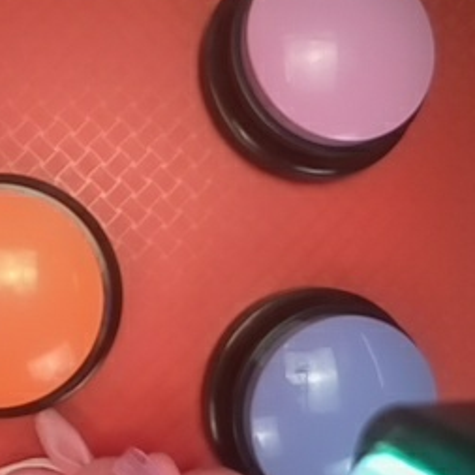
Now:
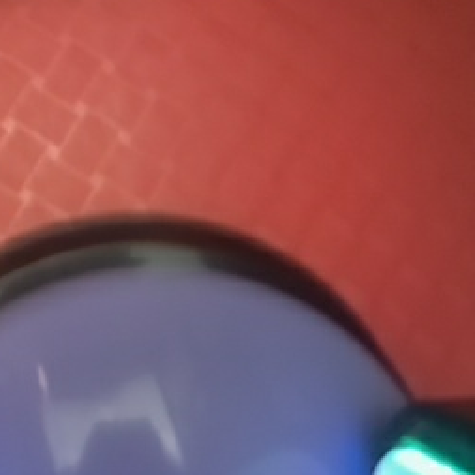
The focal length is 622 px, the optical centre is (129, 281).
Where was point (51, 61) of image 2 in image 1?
[314, 220]
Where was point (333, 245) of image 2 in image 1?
[403, 315]
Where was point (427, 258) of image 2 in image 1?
[437, 328]
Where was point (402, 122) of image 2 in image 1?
[440, 272]
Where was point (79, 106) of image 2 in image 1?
[321, 240]
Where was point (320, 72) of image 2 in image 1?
[413, 245]
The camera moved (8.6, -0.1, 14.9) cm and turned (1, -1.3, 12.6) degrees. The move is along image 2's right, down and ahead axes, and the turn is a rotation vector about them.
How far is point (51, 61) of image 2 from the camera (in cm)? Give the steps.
Match in image 1: (314, 220)
Lens distortion: small
Without the rotation = (314, 220) rotated by (-1, 1.3, -12.6) degrees = (312, 190)
Disparity in x = 312 - 51 = 261 px
Pixels from centre = 312 - 129 = 183 px
Depth = (focal length * move right - pixels from centre * move ahead) / disparity = (622 * 8.6 - 183 * 14.9) / 261 = (5349.2 - 2726.7) / 261 = 2622.5 / 261 = 10.0 cm
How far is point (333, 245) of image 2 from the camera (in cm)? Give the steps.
Match in image 1: (403, 315)
Lens distortion: small
Without the rotation = (403, 315) rotated by (-1, 1.3, -12.6) degrees = (422, 263)
Disparity in x = 422 - 333 = 89 px
Pixels from centre = 422 - 129 = 293 px
Depth = (focal length * move right - pixels from centre * move ahead) / disparity = (622 * 8.6 - 293 * 14.9) / 89 = (5349.2 - 4365.7) / 89 = 983.5 / 89 = 11.1 cm
